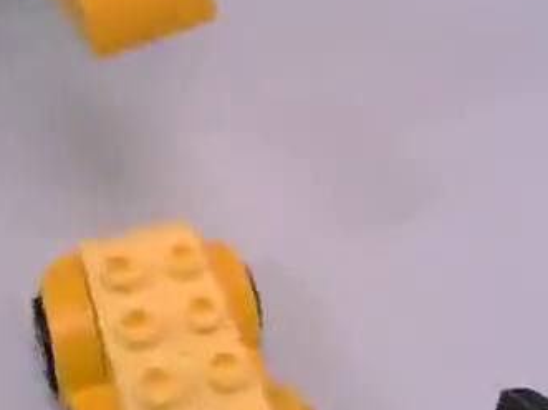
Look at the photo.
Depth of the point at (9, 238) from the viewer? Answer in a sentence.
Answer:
The depth is 20.7 centimetres.
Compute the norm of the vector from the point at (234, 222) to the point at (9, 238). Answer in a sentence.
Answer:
That's roughly 7.8 centimetres.
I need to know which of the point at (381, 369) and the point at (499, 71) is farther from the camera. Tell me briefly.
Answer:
The point at (499, 71).
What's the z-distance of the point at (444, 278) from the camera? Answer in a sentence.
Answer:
It's about 23.6 centimetres away.
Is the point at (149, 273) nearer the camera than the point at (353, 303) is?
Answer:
Yep.
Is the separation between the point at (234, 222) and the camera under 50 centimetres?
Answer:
Yep.
